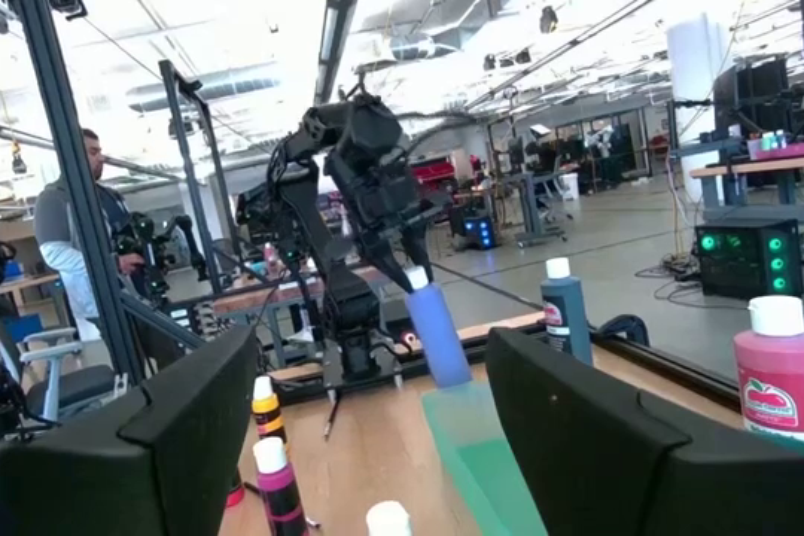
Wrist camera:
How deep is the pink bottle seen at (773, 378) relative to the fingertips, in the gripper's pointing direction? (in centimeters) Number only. 18.8
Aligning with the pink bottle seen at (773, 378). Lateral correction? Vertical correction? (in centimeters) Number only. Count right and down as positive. (+29.5, +13.5)
